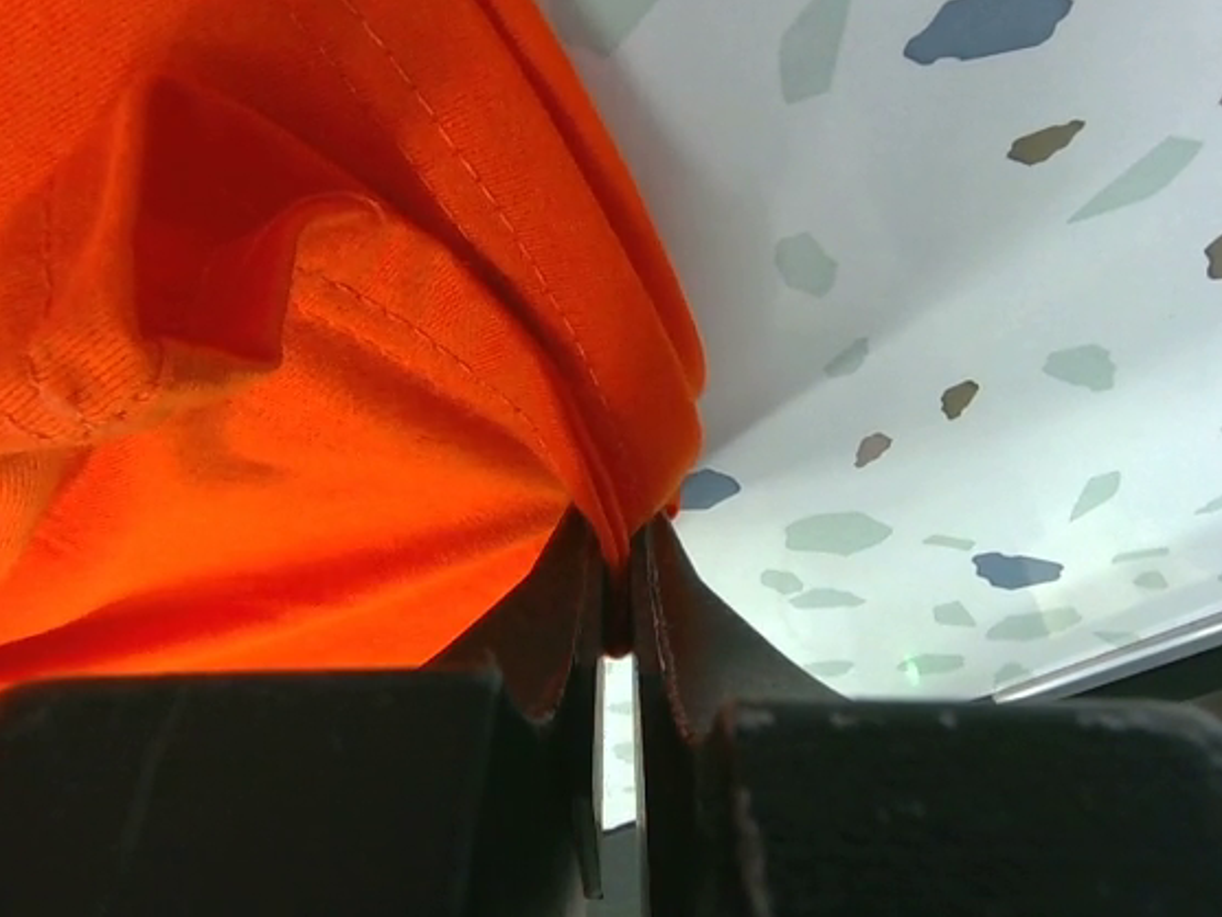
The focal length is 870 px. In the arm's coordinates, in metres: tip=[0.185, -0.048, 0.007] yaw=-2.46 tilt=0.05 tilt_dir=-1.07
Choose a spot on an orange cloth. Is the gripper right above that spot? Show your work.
Orange cloth: pixel (338, 308)
Spot straight below the gripper: (619, 507)
Gap right in the image ~ -0.035 m
Gap up in the image ~ 0.054 m
Image right, in the arm's axes = (cos(yaw), sin(yaw)) = (cos(-2.46), sin(-2.46)) = (-0.777, -0.630)
Image up, in the arm's axes = (-sin(yaw), cos(yaw)) = (0.630, -0.777)
Move = gap right * image right + gap up * image up = -0.035 * (-0.777, -0.630) + 0.054 * (0.630, -0.777) = (0.061, -0.020) m
New position = tip + move = (0.185, -0.048) + (0.061, -0.020) = (0.246, -0.068) m
Length of the move = sqrt(0.061**2 + (-0.020)**2) = 0.064 m
Lined up (within 0.02 m)? 0.064 >= 0.02, so no
